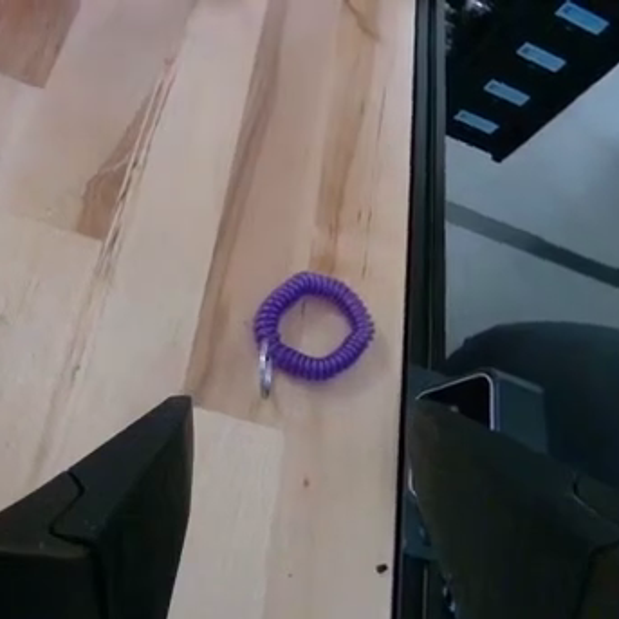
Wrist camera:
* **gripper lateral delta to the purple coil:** 1.6cm right
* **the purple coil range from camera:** 23.6cm
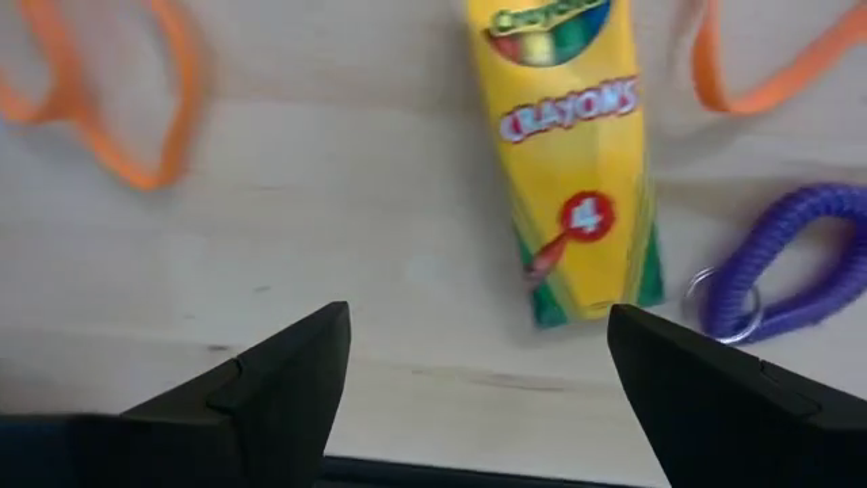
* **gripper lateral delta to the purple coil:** 9.2cm right
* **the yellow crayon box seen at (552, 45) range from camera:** 9.6cm
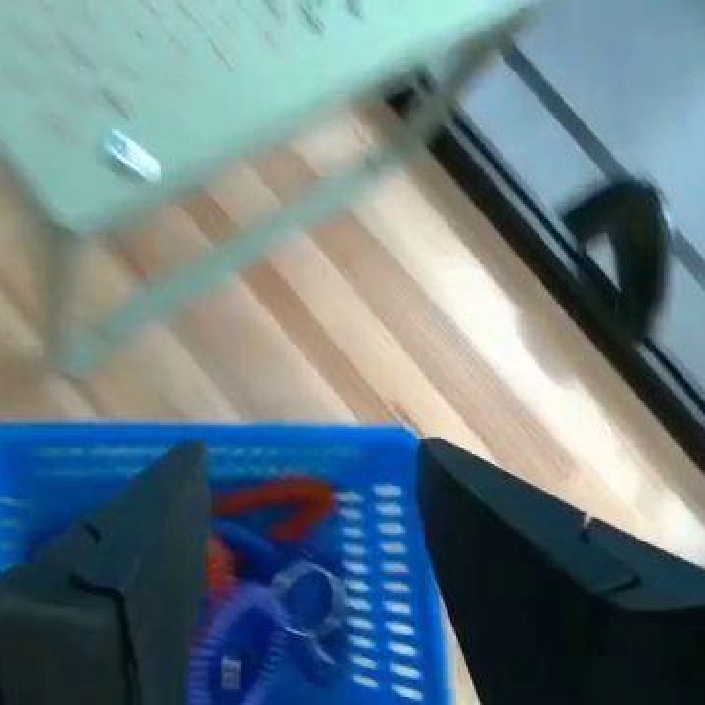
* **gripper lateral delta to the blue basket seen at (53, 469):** 8.2cm left
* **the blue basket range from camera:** 21.5cm
